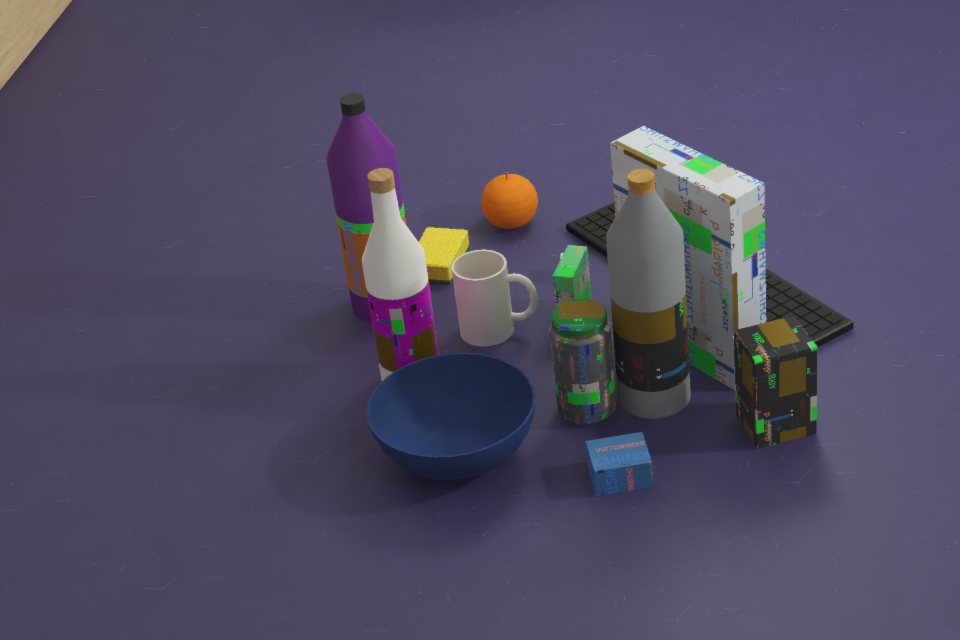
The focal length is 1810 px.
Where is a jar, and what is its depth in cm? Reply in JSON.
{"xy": [582, 361], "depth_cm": 210.5}
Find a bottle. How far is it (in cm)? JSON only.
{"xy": [648, 303], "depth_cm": 206.7}
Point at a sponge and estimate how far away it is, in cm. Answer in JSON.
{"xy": [443, 252], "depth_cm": 245.4}
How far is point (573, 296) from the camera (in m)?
2.284
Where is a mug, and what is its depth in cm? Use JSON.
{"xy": [487, 297], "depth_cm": 227.7}
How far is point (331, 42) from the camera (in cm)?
309.5
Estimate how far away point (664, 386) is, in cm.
213.7
